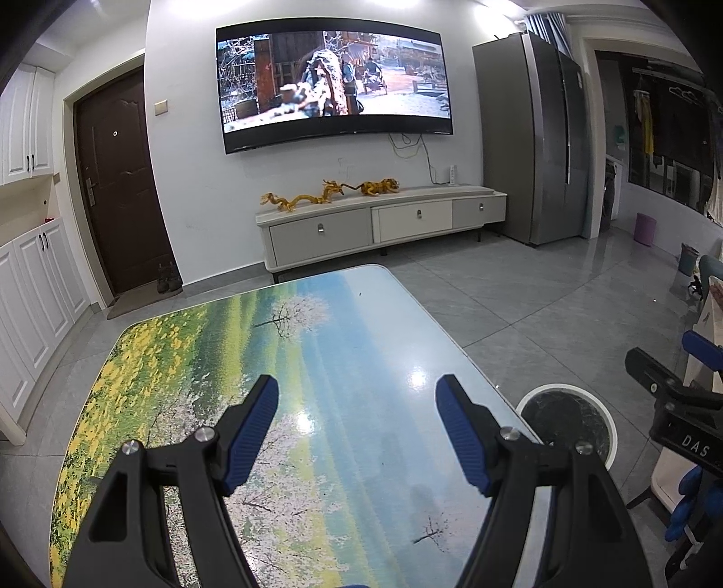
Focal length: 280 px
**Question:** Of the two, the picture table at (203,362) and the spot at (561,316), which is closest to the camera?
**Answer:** the picture table at (203,362)

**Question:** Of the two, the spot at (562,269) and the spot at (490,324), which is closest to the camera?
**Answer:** the spot at (490,324)

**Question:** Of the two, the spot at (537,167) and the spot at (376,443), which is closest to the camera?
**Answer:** the spot at (376,443)

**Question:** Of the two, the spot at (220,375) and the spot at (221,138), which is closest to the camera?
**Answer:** the spot at (220,375)

